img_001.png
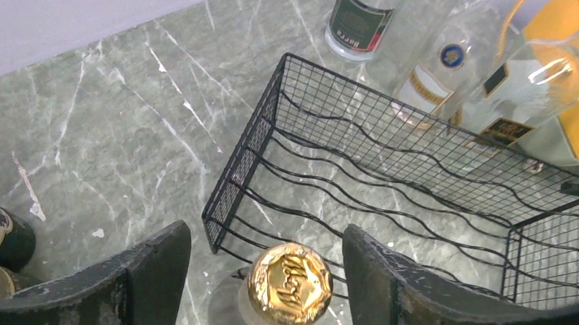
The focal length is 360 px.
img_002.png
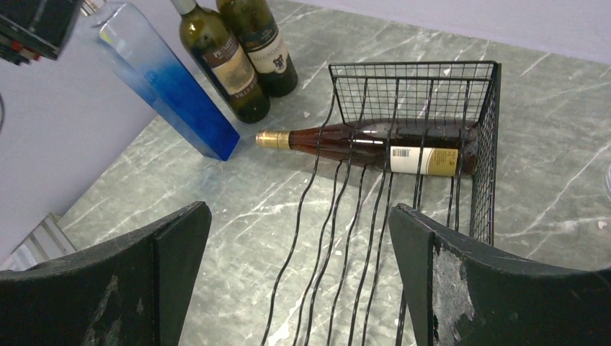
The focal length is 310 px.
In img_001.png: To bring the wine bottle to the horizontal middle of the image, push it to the left.
